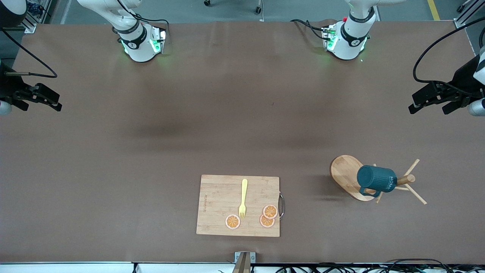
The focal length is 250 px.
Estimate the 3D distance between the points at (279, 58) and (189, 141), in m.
0.621
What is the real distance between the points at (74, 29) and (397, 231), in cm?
185.4
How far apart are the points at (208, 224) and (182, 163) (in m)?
0.288
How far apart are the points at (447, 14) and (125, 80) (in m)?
2.987
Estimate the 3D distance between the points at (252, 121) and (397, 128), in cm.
65.7
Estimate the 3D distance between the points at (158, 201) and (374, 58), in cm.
124.7
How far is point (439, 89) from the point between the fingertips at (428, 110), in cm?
12.0
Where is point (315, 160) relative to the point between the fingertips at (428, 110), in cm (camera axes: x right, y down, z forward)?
-14.5, 16.9, 46.8
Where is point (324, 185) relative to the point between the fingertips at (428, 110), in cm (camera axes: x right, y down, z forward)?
-11.9, 27.4, 43.1
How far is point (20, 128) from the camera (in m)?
1.166
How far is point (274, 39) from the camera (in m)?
1.318
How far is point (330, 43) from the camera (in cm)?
127.9
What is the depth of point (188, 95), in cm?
122.5
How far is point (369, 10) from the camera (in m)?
1.027
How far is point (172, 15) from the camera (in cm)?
246.2
